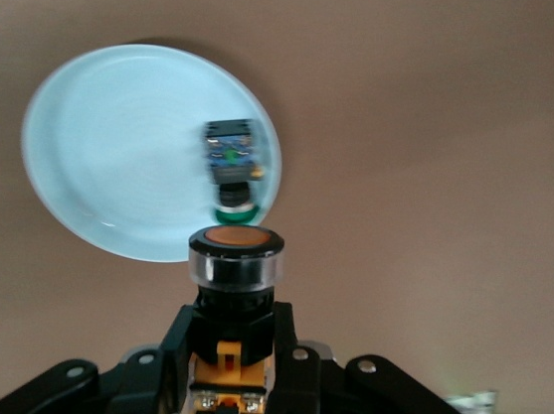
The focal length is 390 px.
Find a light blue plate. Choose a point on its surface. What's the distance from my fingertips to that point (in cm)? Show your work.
Where the fingertips would meet: at (235, 325), depth ≈ 16.4 cm
Light blue plate: at (113, 150), depth ≈ 30.0 cm
Ahead = object depth - fingertip depth = 30.0 - 16.4 = 13.6 cm
Right of the fingertips ≈ -10.3 cm
Down from the fingertips ≈ -8.5 cm
Total distance = √(ahead² + right² + down²) = √(13.6² + (-10.3)² + (-8.5)²) = 19.1 cm
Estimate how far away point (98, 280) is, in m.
0.372
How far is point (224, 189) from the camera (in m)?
0.295
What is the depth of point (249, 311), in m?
0.142
